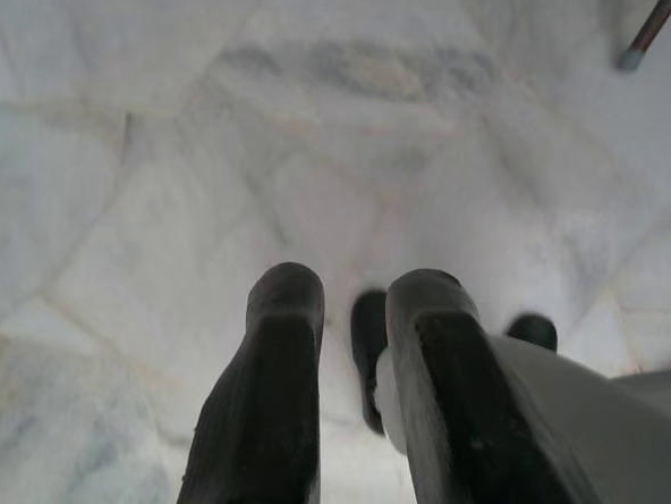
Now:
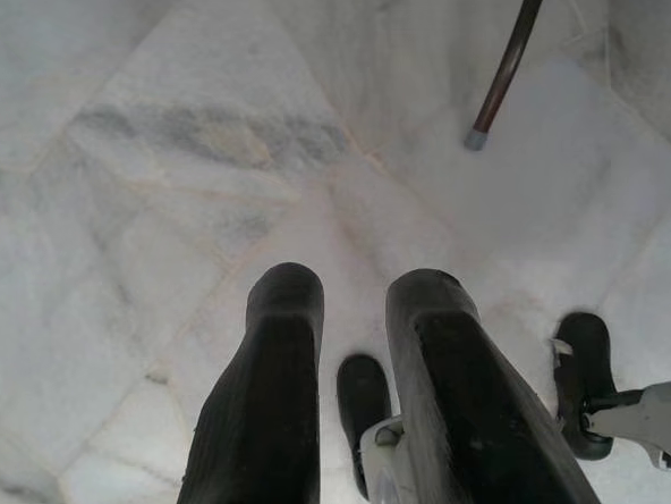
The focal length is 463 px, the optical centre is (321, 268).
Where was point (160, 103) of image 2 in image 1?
[306, 39]
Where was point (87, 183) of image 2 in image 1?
[235, 124]
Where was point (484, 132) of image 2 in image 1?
[643, 50]
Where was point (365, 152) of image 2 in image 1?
[517, 80]
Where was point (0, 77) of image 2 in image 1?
[136, 19]
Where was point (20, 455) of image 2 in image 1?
[184, 405]
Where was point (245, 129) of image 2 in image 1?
[395, 62]
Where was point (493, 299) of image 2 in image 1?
[650, 220]
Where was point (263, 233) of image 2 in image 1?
[420, 166]
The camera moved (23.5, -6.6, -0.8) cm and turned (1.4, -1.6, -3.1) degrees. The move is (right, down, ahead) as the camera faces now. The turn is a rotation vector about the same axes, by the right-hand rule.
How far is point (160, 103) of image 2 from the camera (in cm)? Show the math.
In image 1: (306, 39)
Lens distortion: small
Corrected for the turn = (306, 39) rotated by (-1.4, 1.6, 3.1) degrees = (331, 53)
Shift in x = 331 - 160 = 171 px
Pixels from centre = 331 - 321 = 10 px
Depth = (focal length * move right - pixels from centre * move ahead) / shift = (463 * 23.5 - 10 * (-0.8)) / 171 = (10880.5 - (-8)) / 171 = 10888.5 / 171 = 63.7 cm
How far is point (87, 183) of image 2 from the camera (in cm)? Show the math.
In image 1: (235, 124)
Lens distortion: small
Corrected for the turn = (235, 124) rotated by (-1.4, 1.6, 3.1) degrees = (256, 133)
Shift in x = 256 - 87 = 169 px
Pixels from centre = 256 - 321 = -65 px
Depth = (focal length * move right - pixels from centre * move ahead) / shift = (463 * 23.5 - (-65) * (-0.8)) / 169 = (10880.5 - 52) / 169 = 10828.5 / 169 = 64.1 cm
